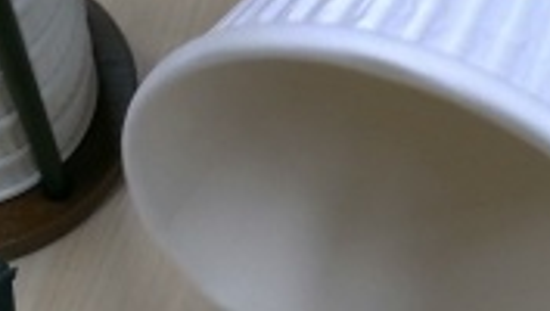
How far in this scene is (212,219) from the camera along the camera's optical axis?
0.357 ft

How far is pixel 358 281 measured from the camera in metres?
0.11

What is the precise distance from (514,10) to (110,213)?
154mm

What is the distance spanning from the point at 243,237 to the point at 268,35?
0.159 feet

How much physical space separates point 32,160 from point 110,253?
0.115 ft

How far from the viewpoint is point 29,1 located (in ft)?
0.47

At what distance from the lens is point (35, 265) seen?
0.19m

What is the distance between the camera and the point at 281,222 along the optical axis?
0.361ft

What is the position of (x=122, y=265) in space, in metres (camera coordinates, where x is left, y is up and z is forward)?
(0.044, -0.032, 0.193)

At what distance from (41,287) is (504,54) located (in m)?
0.16

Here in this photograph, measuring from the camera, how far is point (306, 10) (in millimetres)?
72

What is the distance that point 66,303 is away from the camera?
18.5 centimetres

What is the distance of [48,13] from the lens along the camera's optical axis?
15.5cm

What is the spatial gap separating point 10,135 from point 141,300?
0.189 ft

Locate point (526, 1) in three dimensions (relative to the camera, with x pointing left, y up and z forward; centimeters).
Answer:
(-2.6, 1.5, 7.1)

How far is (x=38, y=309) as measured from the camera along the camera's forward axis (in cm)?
18.3

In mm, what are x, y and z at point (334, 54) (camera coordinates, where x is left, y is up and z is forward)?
(-6, 10, 67)
